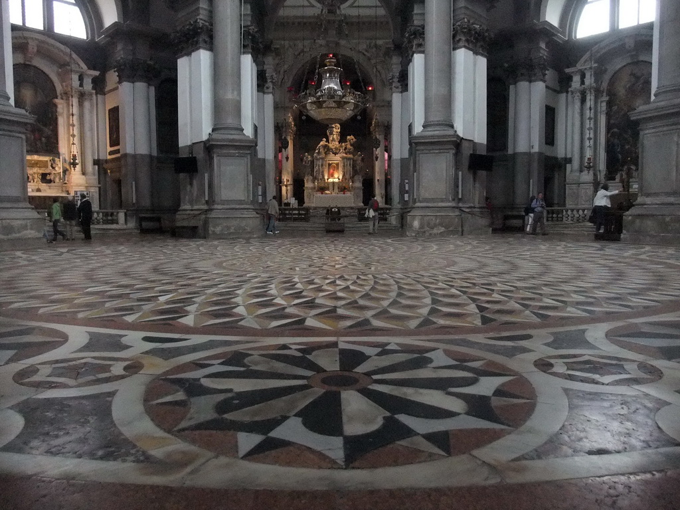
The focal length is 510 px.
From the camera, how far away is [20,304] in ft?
15.3

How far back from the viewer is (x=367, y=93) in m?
36.1

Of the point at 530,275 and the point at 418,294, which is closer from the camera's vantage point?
the point at 418,294

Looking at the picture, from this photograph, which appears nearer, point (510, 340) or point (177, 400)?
point (177, 400)

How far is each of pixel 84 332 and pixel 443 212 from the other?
13.5 m

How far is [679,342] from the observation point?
3.27 metres

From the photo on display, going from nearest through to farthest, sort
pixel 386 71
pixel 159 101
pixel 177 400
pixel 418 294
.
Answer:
pixel 177 400 < pixel 418 294 < pixel 159 101 < pixel 386 71

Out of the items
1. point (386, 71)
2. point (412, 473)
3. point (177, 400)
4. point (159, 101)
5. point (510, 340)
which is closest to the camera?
point (412, 473)

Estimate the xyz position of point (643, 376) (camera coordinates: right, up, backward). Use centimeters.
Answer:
(155, -62, -262)

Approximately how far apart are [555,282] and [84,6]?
26.3 metres

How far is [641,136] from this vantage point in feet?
39.8

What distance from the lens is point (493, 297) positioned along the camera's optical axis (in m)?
4.93

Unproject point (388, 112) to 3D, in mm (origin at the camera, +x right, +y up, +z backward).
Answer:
(3324, 9836, -35469)

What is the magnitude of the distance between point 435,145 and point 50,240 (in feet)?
38.6

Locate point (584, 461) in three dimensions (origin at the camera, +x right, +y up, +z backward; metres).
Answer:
(0.81, -0.69, -1.71)

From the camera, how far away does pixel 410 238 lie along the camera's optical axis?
1540cm

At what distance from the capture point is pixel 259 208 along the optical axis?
19359mm

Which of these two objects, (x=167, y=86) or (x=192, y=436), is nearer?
(x=192, y=436)

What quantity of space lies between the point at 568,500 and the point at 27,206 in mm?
13126

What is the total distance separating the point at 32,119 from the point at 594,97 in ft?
72.8

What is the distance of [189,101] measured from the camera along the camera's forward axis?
57.9ft

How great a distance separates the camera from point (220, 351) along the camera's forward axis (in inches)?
122

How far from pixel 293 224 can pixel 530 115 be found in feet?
37.1
